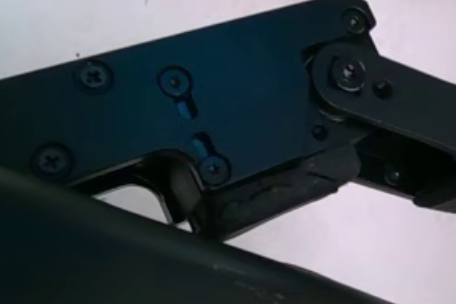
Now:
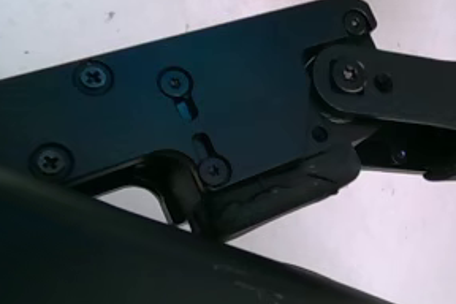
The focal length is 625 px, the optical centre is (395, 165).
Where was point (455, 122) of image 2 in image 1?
moved
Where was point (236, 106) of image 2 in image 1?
on the gripper
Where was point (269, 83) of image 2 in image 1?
on the gripper
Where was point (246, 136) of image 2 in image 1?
on the gripper
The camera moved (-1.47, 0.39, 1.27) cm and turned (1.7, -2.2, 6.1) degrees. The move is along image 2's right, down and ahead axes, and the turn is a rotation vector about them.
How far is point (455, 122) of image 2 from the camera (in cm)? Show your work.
In image 1: it moved, so can't triangulate
Depth by eye ≈ 10.1 cm
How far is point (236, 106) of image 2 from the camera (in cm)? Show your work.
In image 1: it moves with the camera, so can't triangulate
Depth by eye ≈ 8.6 cm
